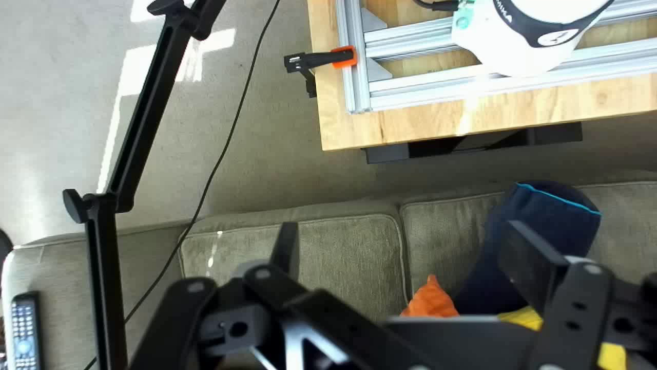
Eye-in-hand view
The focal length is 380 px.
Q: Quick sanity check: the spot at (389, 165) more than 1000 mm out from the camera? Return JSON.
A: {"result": true}
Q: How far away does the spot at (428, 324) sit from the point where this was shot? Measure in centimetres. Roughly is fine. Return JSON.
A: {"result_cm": 9}
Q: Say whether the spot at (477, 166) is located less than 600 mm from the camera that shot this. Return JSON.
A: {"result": false}
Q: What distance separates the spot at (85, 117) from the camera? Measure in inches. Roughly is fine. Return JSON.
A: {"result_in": 64}
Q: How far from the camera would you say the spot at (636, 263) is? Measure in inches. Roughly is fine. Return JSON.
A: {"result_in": 30}
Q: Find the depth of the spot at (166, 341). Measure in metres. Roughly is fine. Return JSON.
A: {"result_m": 0.09}
